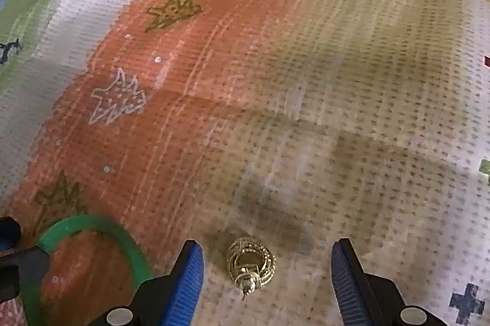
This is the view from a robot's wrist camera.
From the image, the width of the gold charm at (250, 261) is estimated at 1.9 centimeters.
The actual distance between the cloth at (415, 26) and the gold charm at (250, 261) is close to 14.3 centimeters.
